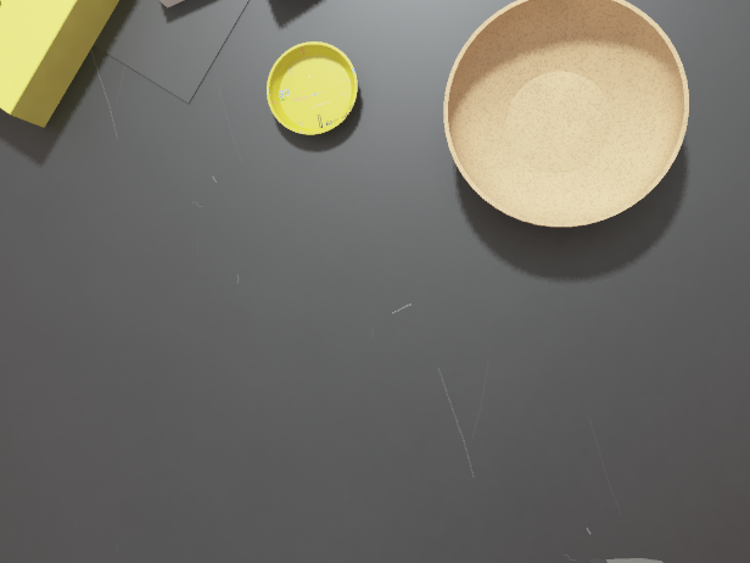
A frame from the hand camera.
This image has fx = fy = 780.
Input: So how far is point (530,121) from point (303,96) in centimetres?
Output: 12.3 centimetres
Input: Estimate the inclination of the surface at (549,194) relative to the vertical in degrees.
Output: 60 deg
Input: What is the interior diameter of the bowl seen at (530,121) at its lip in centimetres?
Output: 11.0 centimetres
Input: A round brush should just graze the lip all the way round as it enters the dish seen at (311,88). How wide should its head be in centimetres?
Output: 4.7 centimetres
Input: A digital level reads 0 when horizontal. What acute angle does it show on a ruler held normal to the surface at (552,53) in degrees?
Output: 64 deg
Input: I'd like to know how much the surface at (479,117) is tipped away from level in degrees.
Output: 31 deg
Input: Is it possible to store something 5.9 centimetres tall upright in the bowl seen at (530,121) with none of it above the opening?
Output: no
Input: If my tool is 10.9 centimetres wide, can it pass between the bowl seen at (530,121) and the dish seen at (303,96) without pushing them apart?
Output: no
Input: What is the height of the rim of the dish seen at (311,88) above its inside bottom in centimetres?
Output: 0.8 centimetres
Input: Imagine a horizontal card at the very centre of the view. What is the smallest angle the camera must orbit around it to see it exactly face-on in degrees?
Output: 9 deg
